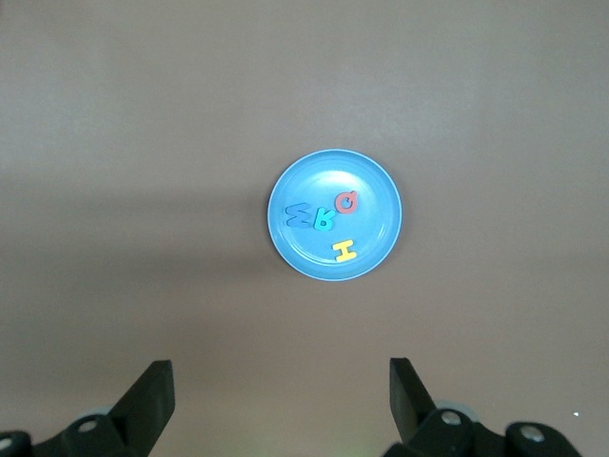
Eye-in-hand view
How far into the scene is the blue plate seen at (367, 186), counting from the camera?
1) 0.552m 2) 0.299m
1
How far does the spot at (25, 33) lie from the point of view of this shot?
1) 0.964m 2) 3.308m 3) 0.521m 4) 1.786m
3
At what distance from the camera does the spot at (120, 278) appear?
1) 1.297m 2) 0.272m 3) 0.594m
3
Please tell me the depth of the spot at (225, 270) as seen from the camera.
1) 0.587m 2) 0.298m 3) 1.159m 4) 2.288m
1
What depth does the camera see the spot at (555, 292) at?
1) 0.584m 2) 0.273m 3) 0.399m
1
